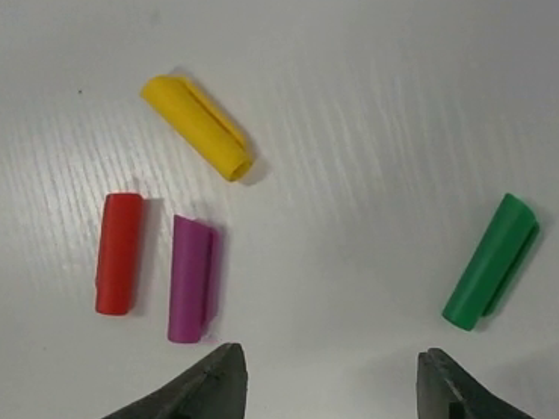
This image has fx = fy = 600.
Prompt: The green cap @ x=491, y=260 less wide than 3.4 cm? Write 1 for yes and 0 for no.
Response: 1

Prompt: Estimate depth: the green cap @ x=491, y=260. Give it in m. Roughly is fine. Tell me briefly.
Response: The distance from the camera to the green cap @ x=491, y=260 is 0.18 m.

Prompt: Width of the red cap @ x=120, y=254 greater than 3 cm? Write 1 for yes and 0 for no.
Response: 0

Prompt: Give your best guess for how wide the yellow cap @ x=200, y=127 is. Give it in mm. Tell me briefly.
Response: To grasp the yellow cap @ x=200, y=127, the gripper must open about 16 mm.

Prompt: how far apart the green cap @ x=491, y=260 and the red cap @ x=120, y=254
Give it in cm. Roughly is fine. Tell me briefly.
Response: Measured in 3D, the distance from the green cap @ x=491, y=260 to the red cap @ x=120, y=254 is 12 cm.

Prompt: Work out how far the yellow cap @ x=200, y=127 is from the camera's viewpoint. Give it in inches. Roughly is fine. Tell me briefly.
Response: The yellow cap @ x=200, y=127 appears at a camera distance of 7 in.

